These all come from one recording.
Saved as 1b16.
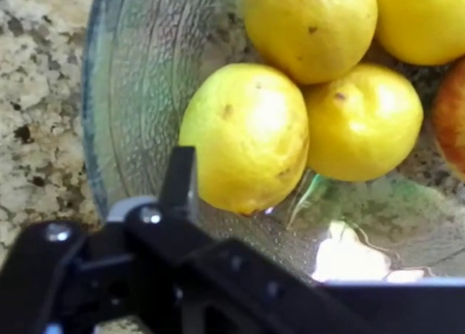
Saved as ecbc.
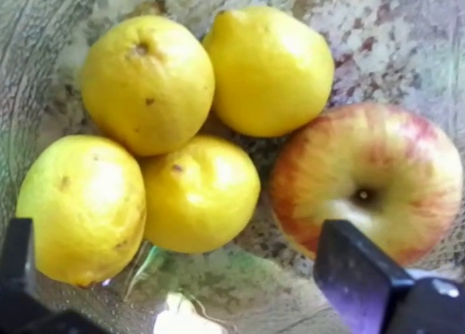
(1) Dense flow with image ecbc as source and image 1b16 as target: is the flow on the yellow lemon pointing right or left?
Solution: Right
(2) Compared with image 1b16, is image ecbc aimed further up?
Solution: Yes
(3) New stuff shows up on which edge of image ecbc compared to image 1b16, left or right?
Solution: Right
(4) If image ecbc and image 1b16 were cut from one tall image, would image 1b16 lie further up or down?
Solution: Down
